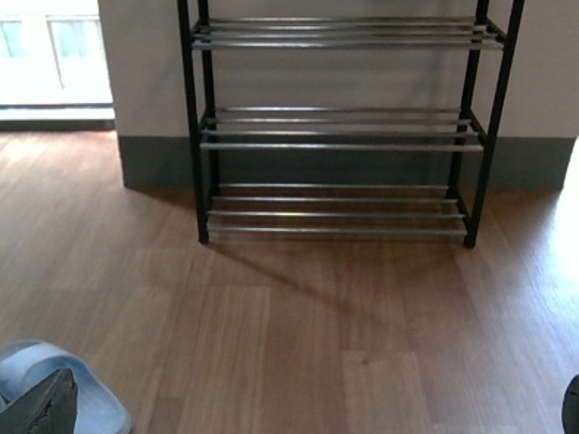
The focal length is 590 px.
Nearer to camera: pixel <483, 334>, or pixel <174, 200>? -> pixel <483, 334>
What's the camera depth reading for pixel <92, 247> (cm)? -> about 106.8 cm
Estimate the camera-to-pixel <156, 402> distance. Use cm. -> about 74.6 cm
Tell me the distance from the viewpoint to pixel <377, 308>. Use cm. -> about 92.0 cm
